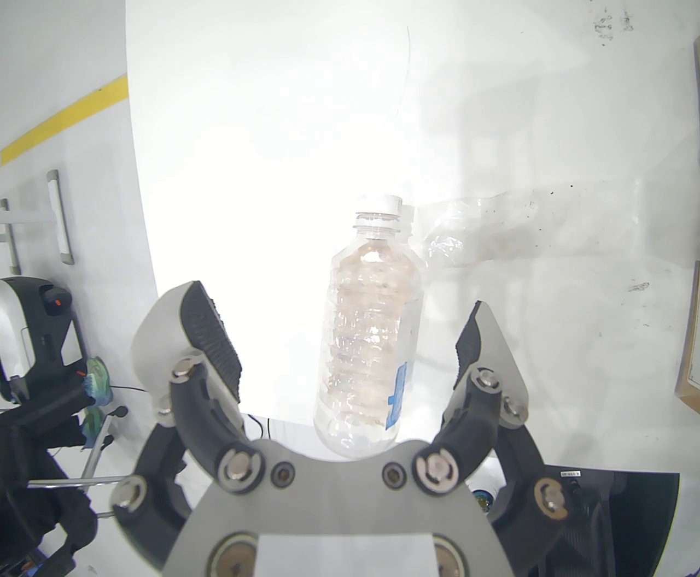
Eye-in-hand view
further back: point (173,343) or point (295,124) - point (295,124)
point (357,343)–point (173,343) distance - 15.0 cm
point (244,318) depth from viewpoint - 26.0 cm
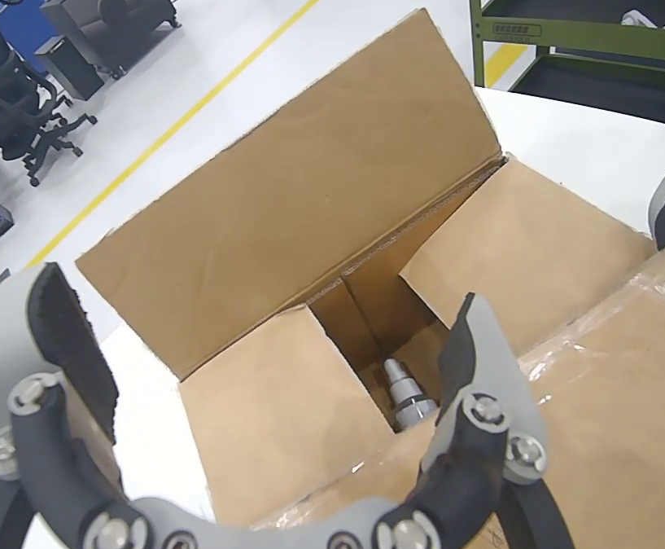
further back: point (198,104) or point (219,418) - point (198,104)
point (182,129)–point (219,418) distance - 233.1 cm
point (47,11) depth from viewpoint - 291.3 cm
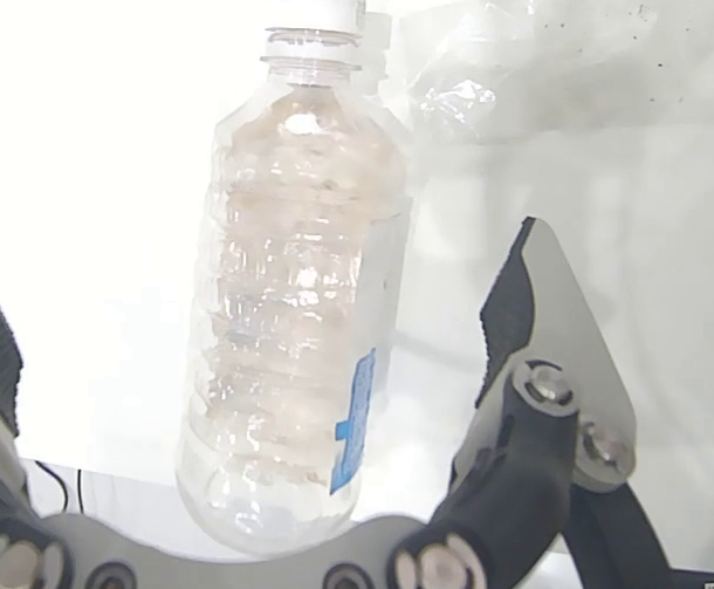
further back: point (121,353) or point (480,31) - point (121,353)
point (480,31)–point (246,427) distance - 16.9 cm
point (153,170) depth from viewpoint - 21.4 cm
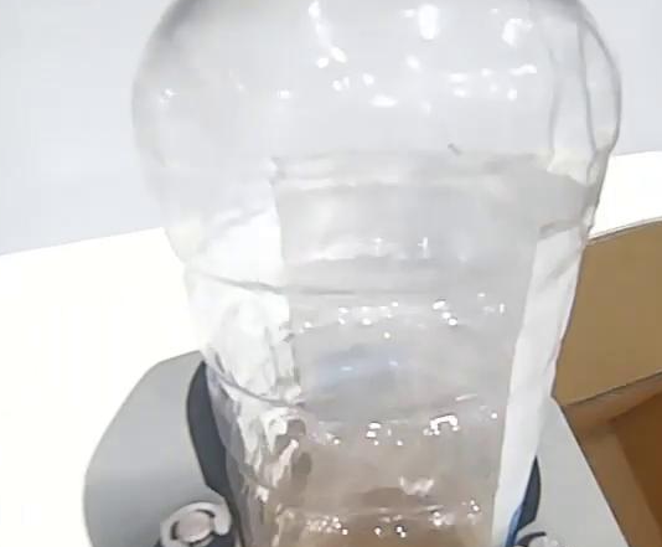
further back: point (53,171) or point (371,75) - point (53,171)
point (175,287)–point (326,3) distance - 48.1 cm
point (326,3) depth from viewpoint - 7.5 cm
